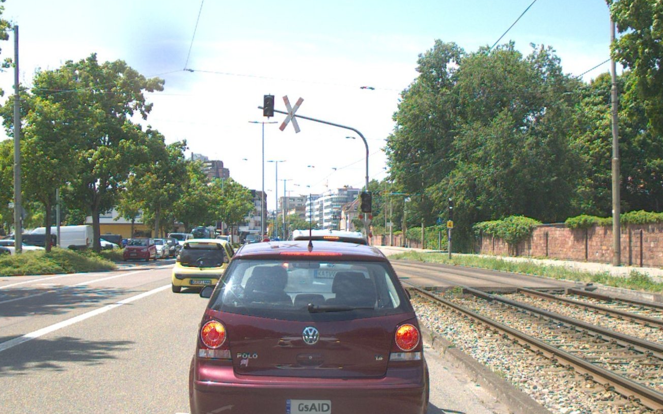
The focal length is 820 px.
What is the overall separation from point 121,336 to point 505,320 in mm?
7499

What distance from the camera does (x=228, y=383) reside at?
5192mm

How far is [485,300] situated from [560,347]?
28.9ft

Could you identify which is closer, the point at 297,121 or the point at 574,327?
the point at 574,327

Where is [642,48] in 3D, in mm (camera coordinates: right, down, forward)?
(10030, -4892, 26975)

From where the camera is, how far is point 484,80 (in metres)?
73.3

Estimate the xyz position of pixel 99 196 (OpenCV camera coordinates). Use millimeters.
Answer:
(-14477, -609, 51087)

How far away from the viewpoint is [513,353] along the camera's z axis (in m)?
11.2

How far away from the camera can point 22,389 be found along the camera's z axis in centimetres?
801

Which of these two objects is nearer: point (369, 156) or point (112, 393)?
point (112, 393)

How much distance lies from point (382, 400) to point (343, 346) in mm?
396

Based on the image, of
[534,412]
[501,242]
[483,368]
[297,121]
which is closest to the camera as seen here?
[534,412]

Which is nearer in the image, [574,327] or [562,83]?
[574,327]

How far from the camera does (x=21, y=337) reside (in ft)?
39.0

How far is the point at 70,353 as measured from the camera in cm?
1056

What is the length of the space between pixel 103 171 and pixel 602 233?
2830cm

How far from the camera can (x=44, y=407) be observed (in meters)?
7.19

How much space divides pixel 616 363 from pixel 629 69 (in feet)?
64.4

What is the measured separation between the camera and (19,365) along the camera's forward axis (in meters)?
9.42

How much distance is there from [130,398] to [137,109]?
45.8 meters

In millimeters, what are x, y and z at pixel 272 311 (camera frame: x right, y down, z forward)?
(-382, 639, 5262)

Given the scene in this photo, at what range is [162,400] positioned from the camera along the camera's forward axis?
7.54m

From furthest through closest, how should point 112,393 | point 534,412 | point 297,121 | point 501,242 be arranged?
1. point 501,242
2. point 297,121
3. point 112,393
4. point 534,412
